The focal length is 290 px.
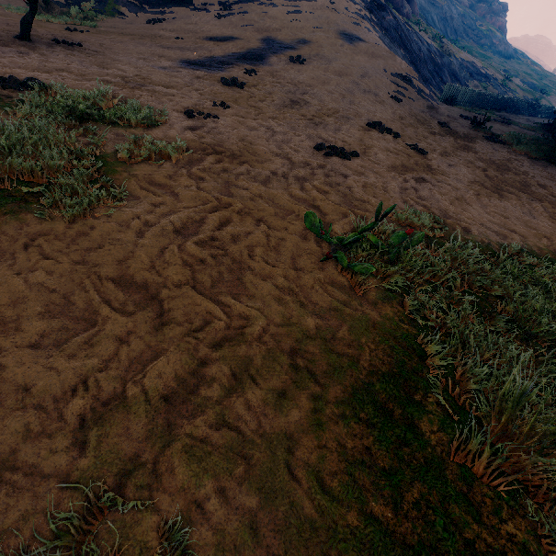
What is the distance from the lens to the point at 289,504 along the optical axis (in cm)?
107

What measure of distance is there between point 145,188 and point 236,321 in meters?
1.73

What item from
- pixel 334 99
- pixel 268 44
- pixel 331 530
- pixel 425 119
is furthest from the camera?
pixel 268 44

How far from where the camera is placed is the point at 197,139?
3943 millimetres

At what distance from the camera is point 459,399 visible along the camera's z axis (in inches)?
61.9

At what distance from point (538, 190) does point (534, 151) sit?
4843 mm

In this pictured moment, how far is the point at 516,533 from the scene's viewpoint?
114 cm

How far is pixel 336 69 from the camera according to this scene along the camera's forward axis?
10237 millimetres

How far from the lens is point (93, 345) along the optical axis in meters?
1.40

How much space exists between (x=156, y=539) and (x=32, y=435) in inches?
23.5

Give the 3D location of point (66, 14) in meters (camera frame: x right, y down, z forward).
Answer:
(-8.70, -10.84, 12.10)

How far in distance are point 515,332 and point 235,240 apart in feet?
7.09

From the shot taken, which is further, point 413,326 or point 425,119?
point 425,119

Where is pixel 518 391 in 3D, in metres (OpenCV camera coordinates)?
(1.01, 0.48, 1.24)

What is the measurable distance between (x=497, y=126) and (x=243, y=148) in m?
15.4

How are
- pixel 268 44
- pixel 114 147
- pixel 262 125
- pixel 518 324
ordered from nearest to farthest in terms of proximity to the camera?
pixel 518 324, pixel 114 147, pixel 262 125, pixel 268 44

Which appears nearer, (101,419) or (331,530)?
(331,530)

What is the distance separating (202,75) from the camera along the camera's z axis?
299 inches

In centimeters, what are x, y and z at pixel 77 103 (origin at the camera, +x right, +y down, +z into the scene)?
(-256, -223, 375)

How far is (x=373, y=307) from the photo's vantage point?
79.9 inches

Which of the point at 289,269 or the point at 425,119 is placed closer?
the point at 289,269

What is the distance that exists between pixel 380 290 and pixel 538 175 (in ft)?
24.6

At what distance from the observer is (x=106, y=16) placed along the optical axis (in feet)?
40.7
